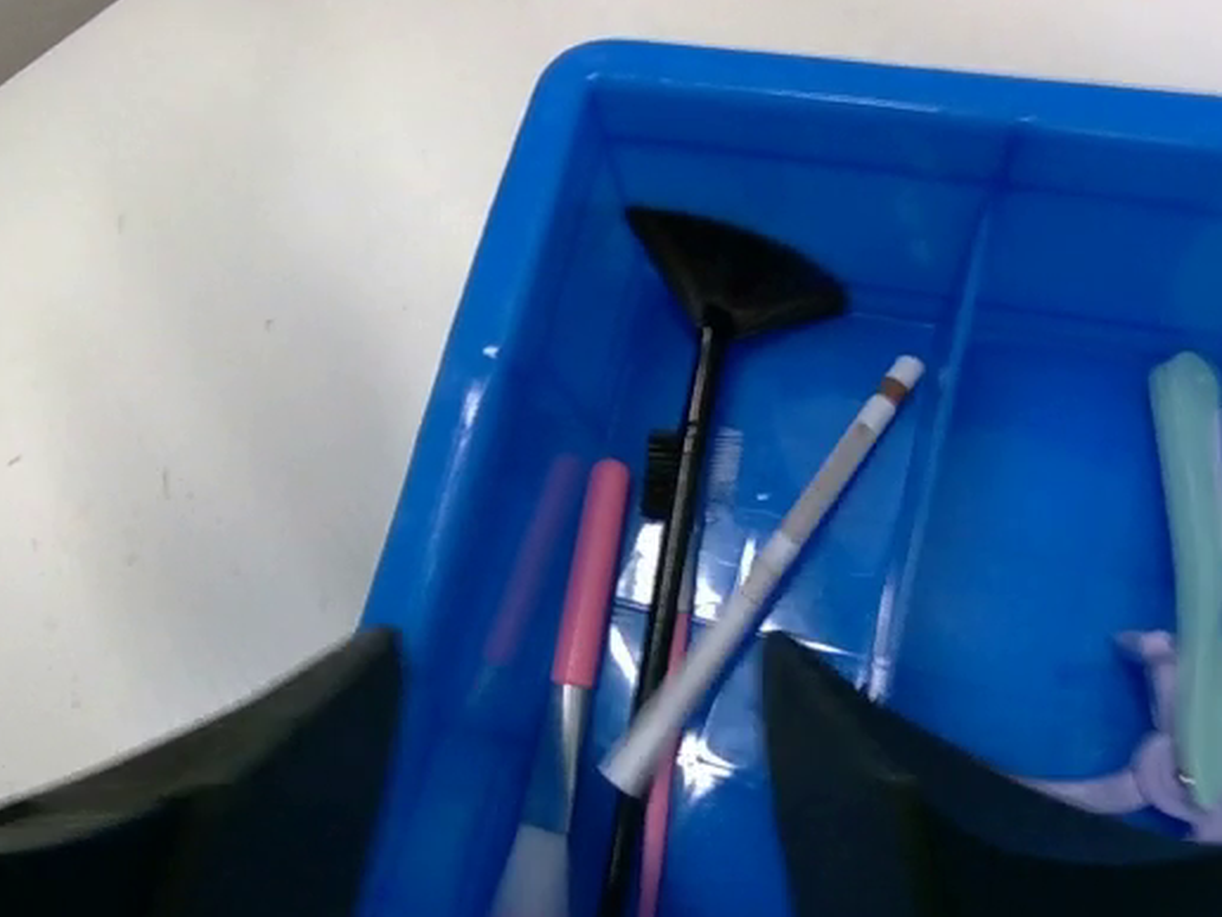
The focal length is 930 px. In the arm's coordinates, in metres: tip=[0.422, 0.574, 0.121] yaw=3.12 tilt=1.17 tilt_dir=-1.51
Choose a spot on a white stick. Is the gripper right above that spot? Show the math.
White stick: pixel (631, 764)
Where the gripper would land: (641, 697)
Error right in the image ≈ -0.002 m
Error up in the image ≈ -0.015 m
Image right, in the arm's axes = (cos(yaw), sin(yaw)) = (cos(3.12), sin(3.12)) = (-1.000, 0.022)
Image up, in the arm's axes = (-sin(yaw), cos(yaw)) = (-0.022, -1.000)
Move = error right * image right + error up * image up = -0.002 * (-1.000, 0.022) + (-0.015) * (-0.022, -1.000) = (0.002, 0.015) m
New position = tip + move = (0.422, 0.574) + (0.002, 0.015) = (0.424, 0.589) m
Distance to move = sqrt(0.002^2 + 0.015^2) = 0.015 m
Lined up (within 0.02 m)? 0.015 < 0.02, so yes
